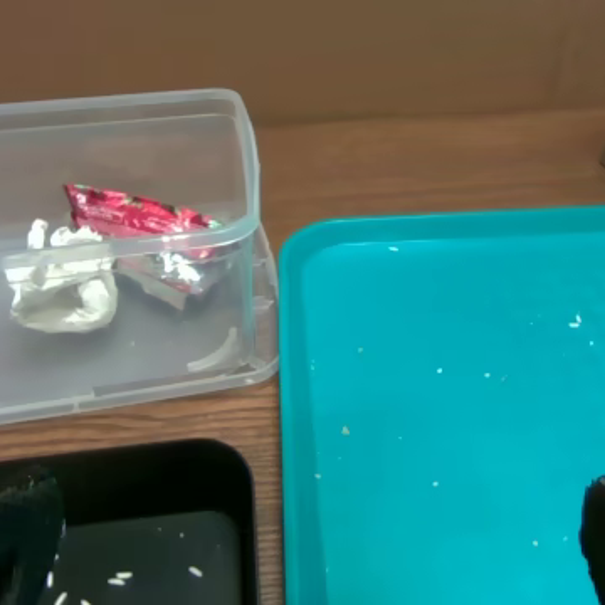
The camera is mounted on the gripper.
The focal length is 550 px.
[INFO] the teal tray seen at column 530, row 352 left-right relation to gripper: right
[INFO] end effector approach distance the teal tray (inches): 8.1
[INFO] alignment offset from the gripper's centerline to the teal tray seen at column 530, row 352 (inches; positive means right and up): 4.8, -3.7
